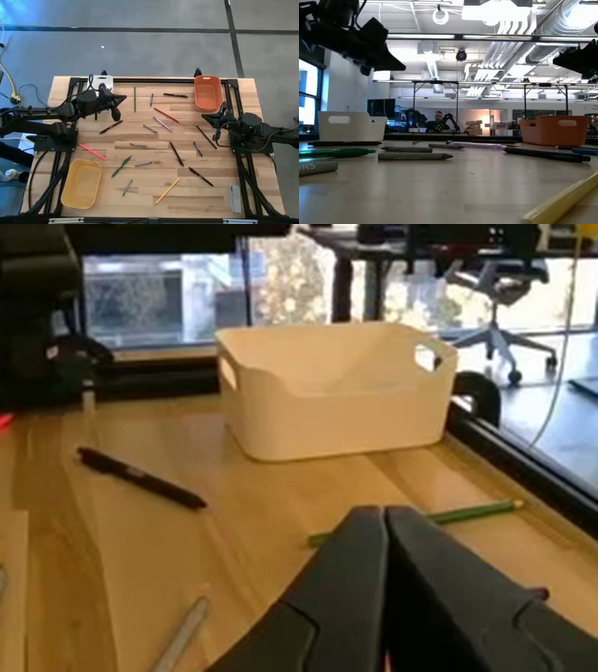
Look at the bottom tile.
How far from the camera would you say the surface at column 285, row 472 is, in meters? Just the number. 0.592
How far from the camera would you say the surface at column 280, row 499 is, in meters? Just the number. 0.549
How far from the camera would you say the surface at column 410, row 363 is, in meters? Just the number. 0.711
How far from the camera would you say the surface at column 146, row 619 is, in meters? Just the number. 0.409
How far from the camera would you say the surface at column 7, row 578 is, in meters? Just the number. 0.443
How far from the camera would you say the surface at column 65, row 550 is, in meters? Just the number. 0.475
